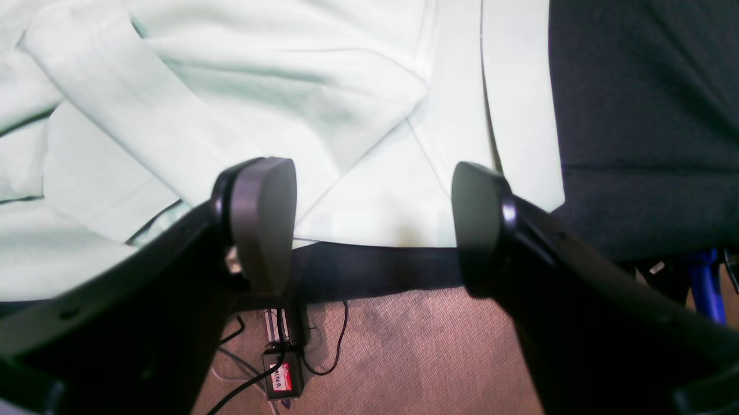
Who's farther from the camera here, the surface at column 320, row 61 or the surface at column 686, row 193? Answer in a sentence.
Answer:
Of the surface at column 320, row 61 and the surface at column 686, row 193, the camera is farther from the surface at column 686, row 193.
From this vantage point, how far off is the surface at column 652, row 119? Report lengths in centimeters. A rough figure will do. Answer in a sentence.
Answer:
The surface at column 652, row 119 appears at a camera distance of 20 cm.
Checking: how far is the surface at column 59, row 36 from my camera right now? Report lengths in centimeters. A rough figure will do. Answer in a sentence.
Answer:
From where the picture was taken, the surface at column 59, row 36 is about 16 cm away.
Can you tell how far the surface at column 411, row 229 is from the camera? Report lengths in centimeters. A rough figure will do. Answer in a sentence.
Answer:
Relative to the camera, the surface at column 411, row 229 sits at a depth of 19 cm.
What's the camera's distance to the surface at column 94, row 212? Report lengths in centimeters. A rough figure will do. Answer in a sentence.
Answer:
The estimated depth of the surface at column 94, row 212 from the camera is 17 cm.
